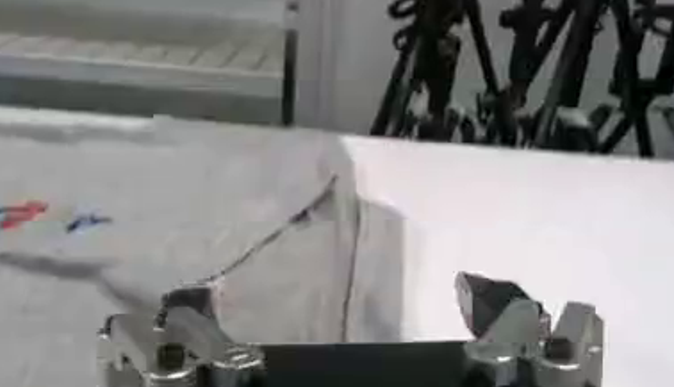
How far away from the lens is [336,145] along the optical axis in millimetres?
562

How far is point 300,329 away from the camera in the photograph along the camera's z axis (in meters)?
0.326

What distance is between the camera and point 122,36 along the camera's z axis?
1.152 m

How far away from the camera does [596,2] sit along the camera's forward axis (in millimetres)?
1022

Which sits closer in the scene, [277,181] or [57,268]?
[57,268]

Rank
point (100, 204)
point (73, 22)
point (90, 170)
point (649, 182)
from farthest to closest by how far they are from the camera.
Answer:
point (73, 22)
point (649, 182)
point (90, 170)
point (100, 204)

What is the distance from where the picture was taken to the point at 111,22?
123.4 centimetres

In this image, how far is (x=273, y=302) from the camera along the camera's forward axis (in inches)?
13.62

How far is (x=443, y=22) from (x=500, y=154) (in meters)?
0.422

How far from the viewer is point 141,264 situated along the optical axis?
36.8 cm

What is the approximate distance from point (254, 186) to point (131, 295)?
0.160 meters

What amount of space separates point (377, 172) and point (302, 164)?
0.218ft

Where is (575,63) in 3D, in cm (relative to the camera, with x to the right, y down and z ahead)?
(42.9, -23.4, 105.7)

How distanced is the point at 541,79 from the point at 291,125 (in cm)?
50.5

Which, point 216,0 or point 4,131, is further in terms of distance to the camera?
point 216,0

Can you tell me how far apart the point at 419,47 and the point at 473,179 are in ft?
1.629

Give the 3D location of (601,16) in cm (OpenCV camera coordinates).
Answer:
(47.1, -31.3, 103.7)

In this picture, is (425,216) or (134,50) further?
(134,50)

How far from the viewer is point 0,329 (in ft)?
1.020

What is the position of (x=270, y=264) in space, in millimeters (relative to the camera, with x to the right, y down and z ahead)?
(-43, 45, 380)

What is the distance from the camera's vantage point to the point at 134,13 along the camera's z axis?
4.312ft

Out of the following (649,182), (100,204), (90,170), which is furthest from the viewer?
(649,182)

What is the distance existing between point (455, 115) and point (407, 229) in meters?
0.663
